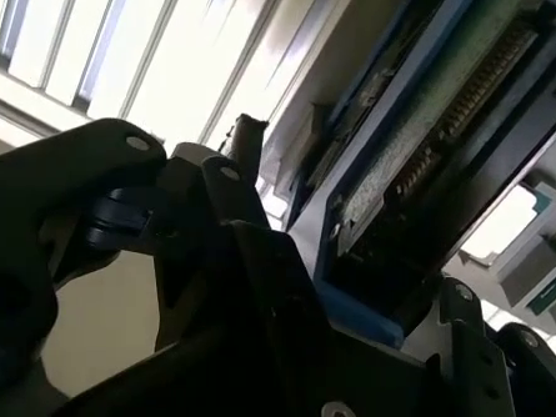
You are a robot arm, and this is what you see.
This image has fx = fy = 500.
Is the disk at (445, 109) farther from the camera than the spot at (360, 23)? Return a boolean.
False
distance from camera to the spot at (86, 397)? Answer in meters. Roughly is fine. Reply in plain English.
The distance from the camera to the spot at (86, 397) is 0.06 m.
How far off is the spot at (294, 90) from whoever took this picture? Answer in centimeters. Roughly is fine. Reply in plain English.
Measured from the camera, the spot at (294, 90) is 23 cm away.
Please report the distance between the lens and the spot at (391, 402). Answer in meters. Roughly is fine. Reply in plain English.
From where the picture was taken, the spot at (391, 402) is about 0.08 m away.
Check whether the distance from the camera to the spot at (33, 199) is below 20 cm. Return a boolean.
True
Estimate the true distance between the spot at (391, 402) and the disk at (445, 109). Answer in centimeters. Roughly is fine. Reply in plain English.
The distance of the spot at (391, 402) from the disk at (445, 109) is about 5 cm.
